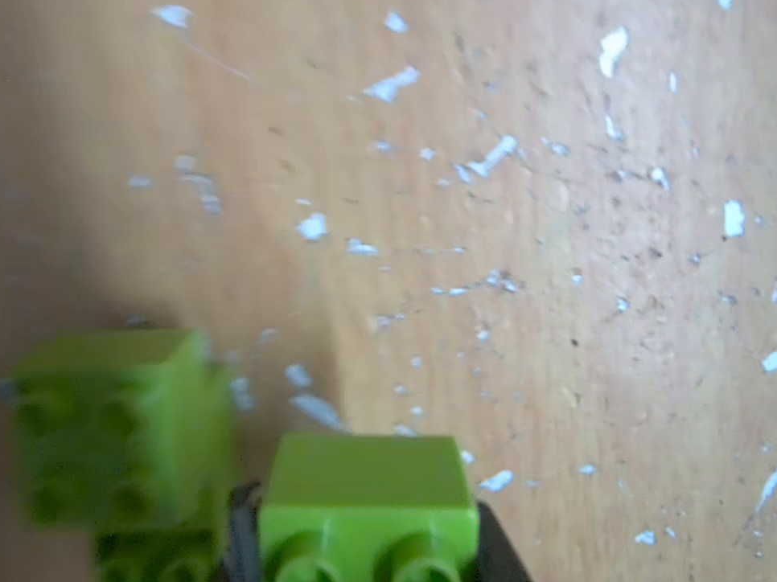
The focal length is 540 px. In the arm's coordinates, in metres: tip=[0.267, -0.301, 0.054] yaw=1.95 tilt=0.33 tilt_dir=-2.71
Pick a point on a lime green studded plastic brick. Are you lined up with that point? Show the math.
Lime green studded plastic brick: at (368, 513)
Where the gripper would land: (359, 530)
Error right in the picture ≈ 0.001 m
Error up in the picture ≈ 0.017 m
Picture right, in the arm's axes = (cos(yaw), sin(yaw)) = (cos(1.95), sin(1.95)) = (-0.370, 0.929)
Picture up, in the arm's axes = (-sin(yaw), cos(yaw)) = (-0.929, -0.370)
Move = error right × picture right + error up × picture up = 0.001 × (-0.370, 0.929) + 0.017 × (-0.929, -0.370) = (-0.016, -0.005) m
New position = tip + move = (0.267, -0.301) + (-0.016, -0.005) = (0.251, -0.306) m
Length of the move = √((-0.016)² + (-0.005)²) = 0.017 m
Lined up (within 0.02 m)? 0.017 < 0.02, so yes
